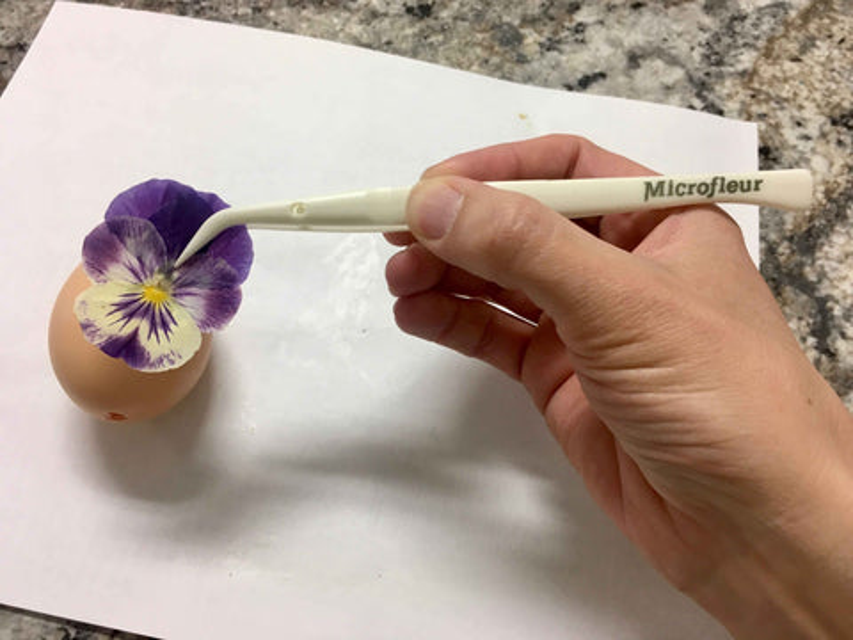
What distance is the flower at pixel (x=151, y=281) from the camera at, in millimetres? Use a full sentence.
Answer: Looking through the camera, the flower at pixel (x=151, y=281) is about 301 mm away.
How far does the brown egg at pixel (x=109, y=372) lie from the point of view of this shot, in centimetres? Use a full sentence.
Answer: The distance from the camera to the brown egg at pixel (x=109, y=372) is 30.2 cm.
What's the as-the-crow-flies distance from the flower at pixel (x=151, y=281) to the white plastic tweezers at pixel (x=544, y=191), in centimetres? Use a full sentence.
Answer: The white plastic tweezers at pixel (x=544, y=191) lies at a distance from the flower at pixel (x=151, y=281) of about 10.7 cm.
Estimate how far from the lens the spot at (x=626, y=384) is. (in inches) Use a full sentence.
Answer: The spot at (x=626, y=384) sits 10.7 in from the camera.
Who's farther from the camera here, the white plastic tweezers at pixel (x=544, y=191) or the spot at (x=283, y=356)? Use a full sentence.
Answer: Comparing how far the white plastic tweezers at pixel (x=544, y=191) and the spot at (x=283, y=356) are from the camera, the farther is the spot at (x=283, y=356).
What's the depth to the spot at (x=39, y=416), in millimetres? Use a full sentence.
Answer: Along the camera's viewing axis, the spot at (x=39, y=416) is 337 mm out.
